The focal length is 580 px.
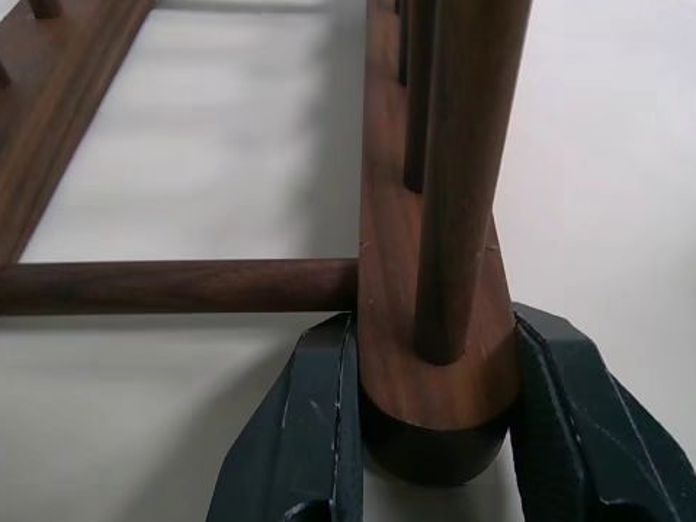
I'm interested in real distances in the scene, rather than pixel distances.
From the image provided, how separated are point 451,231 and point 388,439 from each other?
0.033 m

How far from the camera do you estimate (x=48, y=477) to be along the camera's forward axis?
94 millimetres

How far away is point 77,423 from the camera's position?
0.331ft

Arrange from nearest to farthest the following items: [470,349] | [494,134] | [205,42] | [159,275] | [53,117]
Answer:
1. [494,134]
2. [470,349]
3. [159,275]
4. [53,117]
5. [205,42]

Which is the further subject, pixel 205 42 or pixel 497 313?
pixel 205 42

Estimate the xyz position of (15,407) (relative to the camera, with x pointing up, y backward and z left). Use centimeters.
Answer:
(-2.6, -10.3, 5.9)

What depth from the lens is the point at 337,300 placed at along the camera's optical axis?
100 millimetres

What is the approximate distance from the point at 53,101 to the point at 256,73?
63 millimetres

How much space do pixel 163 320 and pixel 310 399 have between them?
0.057 m

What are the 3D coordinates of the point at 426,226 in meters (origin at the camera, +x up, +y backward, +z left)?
(0.004, -0.071, -0.010)

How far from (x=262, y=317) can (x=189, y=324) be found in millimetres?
14

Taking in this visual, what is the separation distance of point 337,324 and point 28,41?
0.126m

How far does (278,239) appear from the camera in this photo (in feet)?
0.437

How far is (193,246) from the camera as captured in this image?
131 mm

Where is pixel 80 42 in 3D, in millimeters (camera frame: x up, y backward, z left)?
(58, -156, 71)

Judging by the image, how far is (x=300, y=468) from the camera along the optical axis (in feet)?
0.203

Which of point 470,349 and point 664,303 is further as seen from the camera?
point 664,303

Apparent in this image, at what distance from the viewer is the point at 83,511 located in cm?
9.1

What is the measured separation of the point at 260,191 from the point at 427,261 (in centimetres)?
8.0

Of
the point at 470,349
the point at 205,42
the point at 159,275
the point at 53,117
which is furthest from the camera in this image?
the point at 205,42

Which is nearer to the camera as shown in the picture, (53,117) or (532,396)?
(532,396)

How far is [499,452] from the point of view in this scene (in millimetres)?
96

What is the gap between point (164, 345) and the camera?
0.365 feet
